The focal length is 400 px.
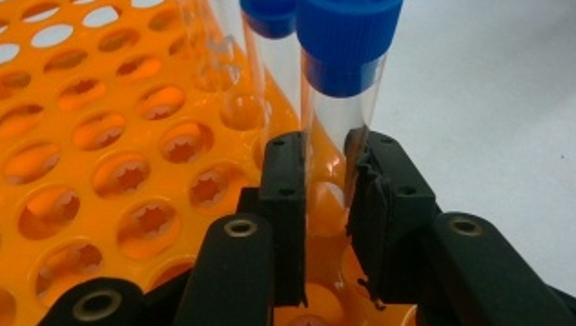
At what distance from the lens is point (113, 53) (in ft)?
0.522

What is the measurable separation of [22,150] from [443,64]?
0.200 m

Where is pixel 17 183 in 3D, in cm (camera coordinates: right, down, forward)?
(-8.5, 0.6, 12.5)

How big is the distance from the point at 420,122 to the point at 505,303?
14.9 centimetres

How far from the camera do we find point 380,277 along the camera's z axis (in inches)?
2.99

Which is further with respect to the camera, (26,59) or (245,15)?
(26,59)

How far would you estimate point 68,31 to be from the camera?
0.178m

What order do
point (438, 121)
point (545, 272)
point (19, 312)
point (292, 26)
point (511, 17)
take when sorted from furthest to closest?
point (511, 17) > point (438, 121) > point (545, 272) > point (19, 312) > point (292, 26)

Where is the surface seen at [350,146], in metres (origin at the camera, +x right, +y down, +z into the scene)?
(0.012, -0.003, 0.072)

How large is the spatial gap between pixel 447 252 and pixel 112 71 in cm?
13.8

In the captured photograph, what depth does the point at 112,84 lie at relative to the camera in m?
0.148

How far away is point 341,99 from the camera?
60 mm

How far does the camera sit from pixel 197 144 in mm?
132

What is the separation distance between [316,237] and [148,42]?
11.5 cm

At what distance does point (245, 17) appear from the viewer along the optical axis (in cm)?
7.0

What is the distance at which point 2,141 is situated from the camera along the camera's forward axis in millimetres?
134

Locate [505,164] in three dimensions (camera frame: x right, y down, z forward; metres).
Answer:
(0.098, 0.001, 0.176)

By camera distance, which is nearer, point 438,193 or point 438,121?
point 438,193

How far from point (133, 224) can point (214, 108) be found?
0.047 metres

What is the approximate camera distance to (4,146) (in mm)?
132

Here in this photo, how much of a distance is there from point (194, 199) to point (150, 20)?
9.6 centimetres

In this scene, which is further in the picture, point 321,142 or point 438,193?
point 438,193

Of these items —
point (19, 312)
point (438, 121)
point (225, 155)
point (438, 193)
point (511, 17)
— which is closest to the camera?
point (19, 312)
